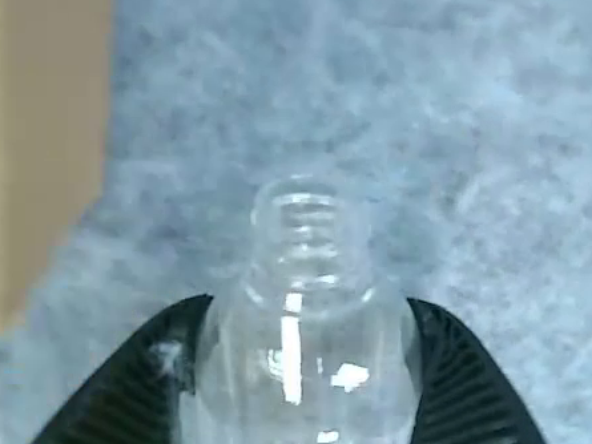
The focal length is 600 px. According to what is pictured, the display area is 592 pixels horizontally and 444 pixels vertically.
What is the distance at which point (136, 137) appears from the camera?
0.11 meters

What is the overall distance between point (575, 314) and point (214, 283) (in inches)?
2.93

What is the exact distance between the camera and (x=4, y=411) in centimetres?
15.6

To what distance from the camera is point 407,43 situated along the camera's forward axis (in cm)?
9.6

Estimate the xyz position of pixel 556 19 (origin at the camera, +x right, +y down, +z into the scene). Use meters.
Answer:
(0.041, -0.032, 0.091)

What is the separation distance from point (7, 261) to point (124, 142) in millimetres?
40

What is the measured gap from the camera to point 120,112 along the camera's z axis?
0.11 metres

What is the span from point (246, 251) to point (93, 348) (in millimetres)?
48

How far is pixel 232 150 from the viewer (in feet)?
0.36

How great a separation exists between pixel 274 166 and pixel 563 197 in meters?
0.05

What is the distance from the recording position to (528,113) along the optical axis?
0.328 ft

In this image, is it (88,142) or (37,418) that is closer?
(88,142)

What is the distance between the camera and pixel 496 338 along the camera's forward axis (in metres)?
0.13

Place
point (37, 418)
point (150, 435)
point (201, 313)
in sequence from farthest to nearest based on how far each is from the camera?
1. point (37, 418)
2. point (201, 313)
3. point (150, 435)

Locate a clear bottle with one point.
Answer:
(305, 230)

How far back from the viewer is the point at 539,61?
0.10m

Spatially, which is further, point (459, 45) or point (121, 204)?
point (121, 204)

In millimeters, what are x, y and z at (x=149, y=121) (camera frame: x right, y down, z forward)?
(-26, -18, 108)
